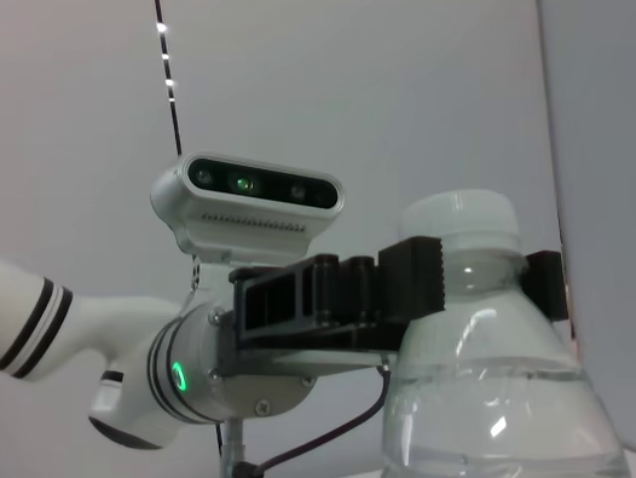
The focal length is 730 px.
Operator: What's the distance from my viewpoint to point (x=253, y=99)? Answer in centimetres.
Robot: Around 74.2 cm.
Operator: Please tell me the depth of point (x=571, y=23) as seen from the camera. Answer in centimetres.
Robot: 74.9 cm or so.
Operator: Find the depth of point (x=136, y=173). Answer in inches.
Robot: It's 28.4 in away.
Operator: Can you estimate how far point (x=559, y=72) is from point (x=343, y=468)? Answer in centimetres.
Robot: Looks like 48.2 cm.
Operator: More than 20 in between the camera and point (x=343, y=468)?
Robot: yes
